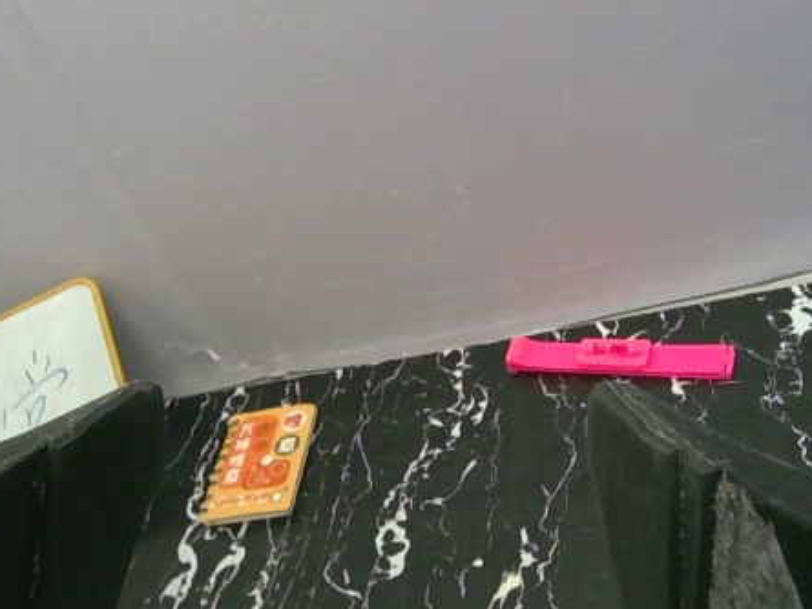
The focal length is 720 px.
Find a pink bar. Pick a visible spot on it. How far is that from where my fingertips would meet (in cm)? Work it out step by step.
Where the fingertips would meet: pixel (374, 394), depth: about 14.9 cm
Pink bar: pixel (608, 356), depth: about 50.8 cm
Ahead = object depth - fingertip depth = 50.8 - 14.9 = 35.9 cm
Right of the fingertips: about 14.6 cm
Down from the fingertips: about 1.4 cm
Distance = sqrt(ahead^2 + right^2 + down^2) = sqrt(35.9^2 + 14.6^2 + 1.4^2) = 38.8 cm
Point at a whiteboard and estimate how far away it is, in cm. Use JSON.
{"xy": [41, 360], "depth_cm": 62.2}
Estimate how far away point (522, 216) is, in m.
0.532
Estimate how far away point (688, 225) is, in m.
0.516
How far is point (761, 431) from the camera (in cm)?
43.1
